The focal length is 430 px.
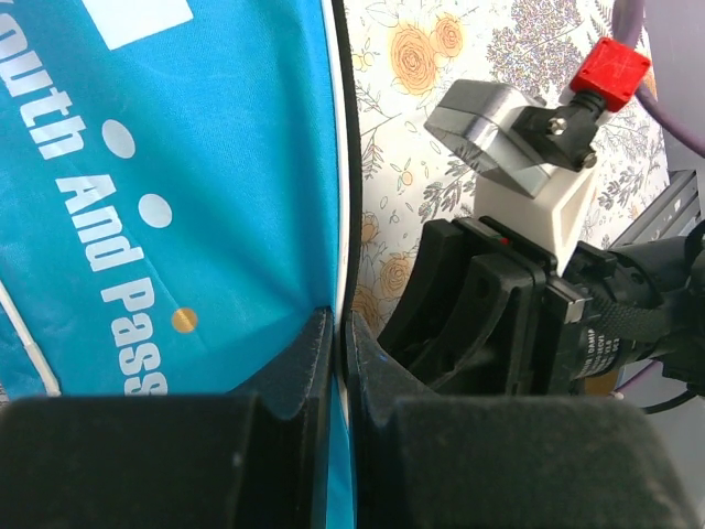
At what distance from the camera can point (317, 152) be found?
0.13 m

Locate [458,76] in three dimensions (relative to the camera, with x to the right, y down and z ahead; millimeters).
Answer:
(81, -136, 304)

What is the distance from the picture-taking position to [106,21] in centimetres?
12.1

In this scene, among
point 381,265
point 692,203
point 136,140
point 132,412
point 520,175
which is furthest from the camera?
point 692,203

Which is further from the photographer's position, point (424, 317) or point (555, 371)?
point (424, 317)

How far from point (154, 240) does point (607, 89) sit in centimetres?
15.0

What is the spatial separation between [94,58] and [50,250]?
0.06 meters

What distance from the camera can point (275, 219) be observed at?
136 millimetres

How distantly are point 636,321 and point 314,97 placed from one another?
0.16 meters

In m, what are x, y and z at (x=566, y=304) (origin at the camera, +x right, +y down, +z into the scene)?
(0.077, 0.012, 0.148)

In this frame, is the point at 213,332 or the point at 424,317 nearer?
the point at 213,332

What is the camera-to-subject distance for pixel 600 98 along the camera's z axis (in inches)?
5.36

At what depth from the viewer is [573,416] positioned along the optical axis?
33mm

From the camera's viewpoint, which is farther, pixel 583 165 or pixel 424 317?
pixel 424 317

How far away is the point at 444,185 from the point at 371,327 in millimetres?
113

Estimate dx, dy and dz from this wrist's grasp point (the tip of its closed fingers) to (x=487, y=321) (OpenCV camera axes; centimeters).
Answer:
(5.3, 0.1, 0.6)

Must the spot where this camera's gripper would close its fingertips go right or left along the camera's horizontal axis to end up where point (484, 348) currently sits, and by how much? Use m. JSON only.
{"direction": "right", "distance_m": 0.056}

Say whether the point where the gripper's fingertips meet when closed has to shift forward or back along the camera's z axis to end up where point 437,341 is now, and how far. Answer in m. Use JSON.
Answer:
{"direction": "forward", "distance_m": 0.027}

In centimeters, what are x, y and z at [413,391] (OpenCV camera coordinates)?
(1.3, 2.3, 8.1)

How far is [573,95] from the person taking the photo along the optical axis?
14.0 centimetres

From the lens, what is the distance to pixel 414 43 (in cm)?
27.9

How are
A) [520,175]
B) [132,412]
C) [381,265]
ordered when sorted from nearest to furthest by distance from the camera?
1. [132,412]
2. [520,175]
3. [381,265]

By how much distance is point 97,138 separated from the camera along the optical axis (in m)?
0.13

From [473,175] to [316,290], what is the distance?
0.22m

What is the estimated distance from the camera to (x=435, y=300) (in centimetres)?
19.5

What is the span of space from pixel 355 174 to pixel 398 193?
150 millimetres

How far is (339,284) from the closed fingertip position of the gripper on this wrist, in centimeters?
2.0
